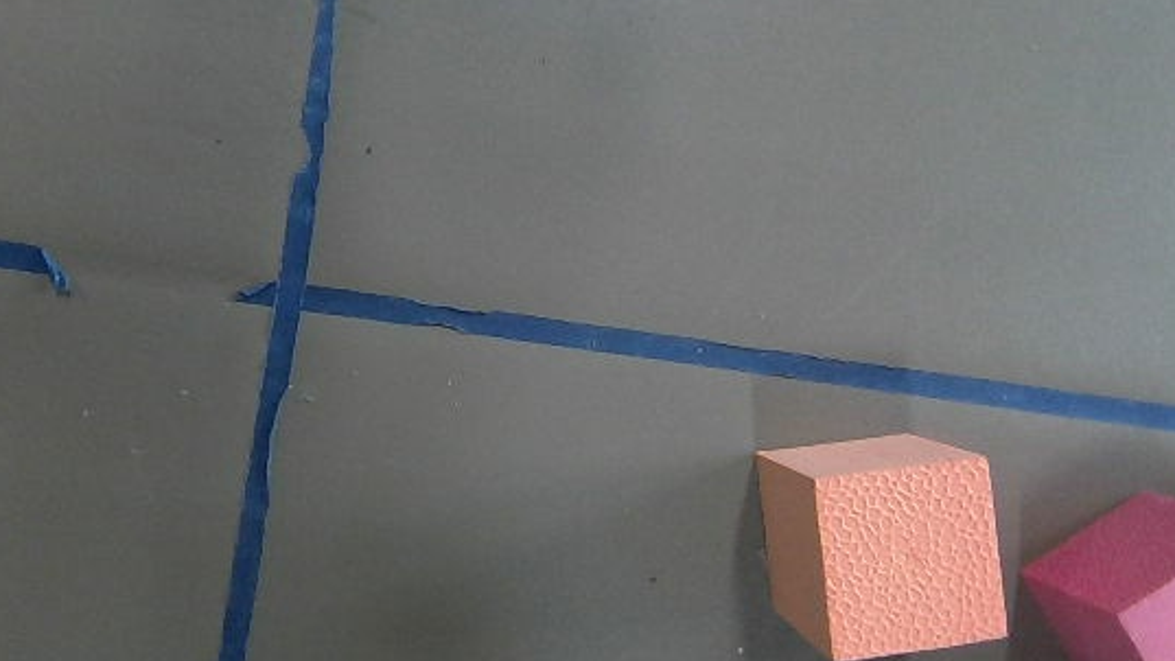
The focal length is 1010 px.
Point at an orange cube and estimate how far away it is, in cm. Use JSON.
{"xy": [880, 543], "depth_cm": 32.6}
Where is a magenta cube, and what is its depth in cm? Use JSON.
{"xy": [1147, 616], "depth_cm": 33.6}
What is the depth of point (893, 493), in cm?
32.7
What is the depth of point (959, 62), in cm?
39.2
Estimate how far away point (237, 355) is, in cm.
36.9
